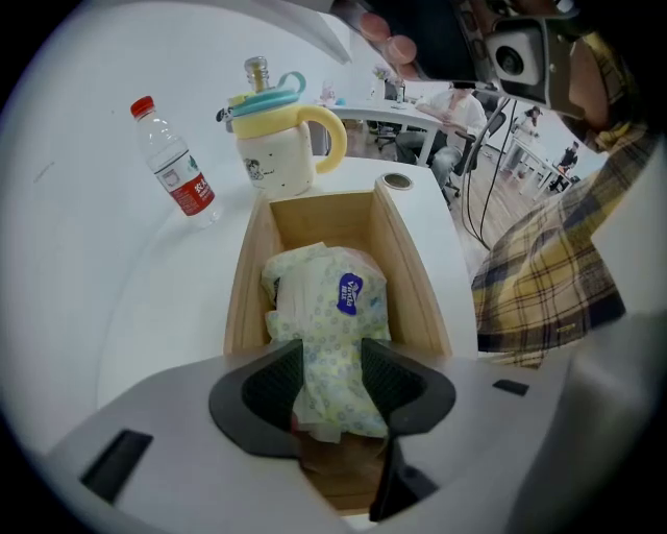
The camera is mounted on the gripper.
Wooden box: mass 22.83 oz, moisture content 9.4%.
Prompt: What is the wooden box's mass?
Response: The wooden box's mass is 22.83 oz.

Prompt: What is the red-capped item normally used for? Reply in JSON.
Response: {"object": "plastic bottle", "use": "holding drinks"}

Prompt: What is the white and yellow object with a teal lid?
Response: It is a mug-style drinking cup with a handle.

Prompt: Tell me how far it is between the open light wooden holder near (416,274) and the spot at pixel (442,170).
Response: 48.2 inches

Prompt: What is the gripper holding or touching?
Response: A soft package with a floral pattern

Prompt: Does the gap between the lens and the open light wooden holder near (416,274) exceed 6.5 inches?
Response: nope

